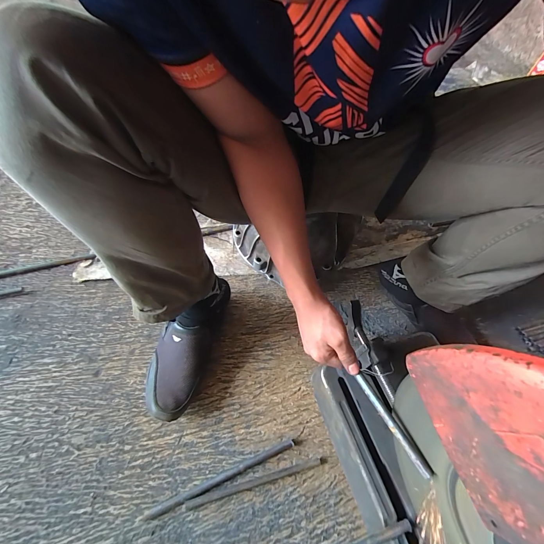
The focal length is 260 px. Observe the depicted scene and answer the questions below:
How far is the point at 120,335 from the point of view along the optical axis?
1.804 ft

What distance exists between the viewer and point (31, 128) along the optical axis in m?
0.183

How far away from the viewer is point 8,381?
48.2 cm

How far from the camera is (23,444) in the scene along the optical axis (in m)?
0.437

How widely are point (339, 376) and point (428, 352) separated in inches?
10.04

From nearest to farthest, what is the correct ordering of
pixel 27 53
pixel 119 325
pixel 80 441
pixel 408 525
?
pixel 27 53
pixel 408 525
pixel 80 441
pixel 119 325

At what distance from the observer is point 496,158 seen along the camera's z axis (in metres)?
0.312

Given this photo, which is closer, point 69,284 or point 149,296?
point 149,296

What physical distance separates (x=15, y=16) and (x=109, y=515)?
582mm

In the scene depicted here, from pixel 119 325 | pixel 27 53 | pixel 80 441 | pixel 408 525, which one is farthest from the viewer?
pixel 119 325

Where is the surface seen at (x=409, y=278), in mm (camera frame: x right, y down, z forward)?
(282, 12, 541)

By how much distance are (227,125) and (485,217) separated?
1.211 feet

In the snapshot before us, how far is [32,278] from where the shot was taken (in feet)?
1.973

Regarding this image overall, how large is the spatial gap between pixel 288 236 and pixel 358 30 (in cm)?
19.6

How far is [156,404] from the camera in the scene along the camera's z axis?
17.52 inches

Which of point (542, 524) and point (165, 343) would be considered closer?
point (542, 524)

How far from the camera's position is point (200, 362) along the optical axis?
483 mm

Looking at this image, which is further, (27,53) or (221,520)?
(221,520)

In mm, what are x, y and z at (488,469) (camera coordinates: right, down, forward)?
(162, 148, 197)

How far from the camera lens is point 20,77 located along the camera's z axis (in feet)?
0.553

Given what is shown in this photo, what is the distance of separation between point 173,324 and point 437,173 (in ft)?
1.597

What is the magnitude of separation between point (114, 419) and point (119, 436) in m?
0.030

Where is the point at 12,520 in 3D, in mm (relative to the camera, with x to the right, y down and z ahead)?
(-380, 365, 387)
